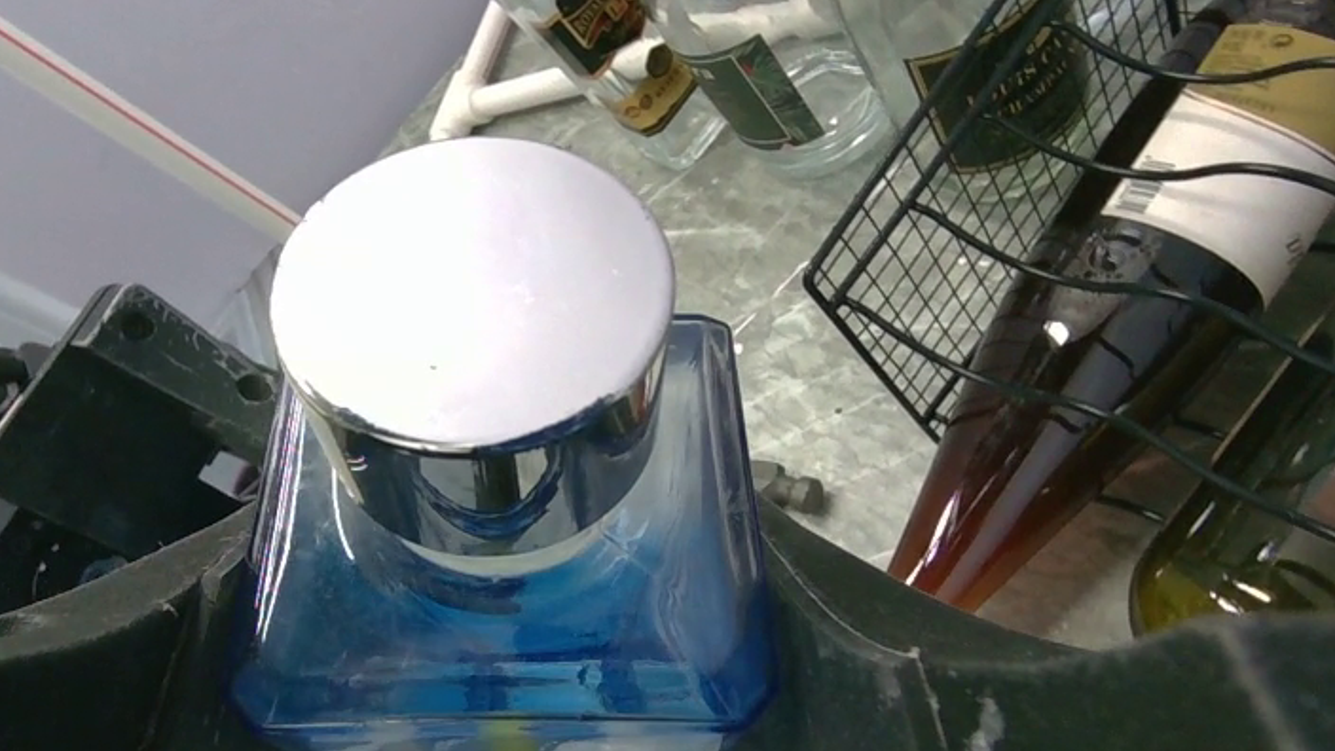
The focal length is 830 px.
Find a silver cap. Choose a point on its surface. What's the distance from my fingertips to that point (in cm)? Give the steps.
Where the fingertips would meet: at (521, 475), depth: about 14.9 cm
Silver cap: at (475, 289), depth: about 7.3 cm
Forward = object depth - fingertip depth = 7.3 - 14.9 = -7.6 cm
Right of the fingertips: about -0.1 cm
Down from the fingertips: about -2.6 cm
Straight-line distance = sqrt(forward^2 + right^2 + down^2) = sqrt((-7.6)^2 + (-0.1)^2 + (-2.6)^2) = 8.0 cm
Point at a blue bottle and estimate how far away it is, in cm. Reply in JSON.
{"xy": [507, 660], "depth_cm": 8.1}
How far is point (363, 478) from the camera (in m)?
0.075
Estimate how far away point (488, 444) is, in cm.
6.5
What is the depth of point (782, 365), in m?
0.440
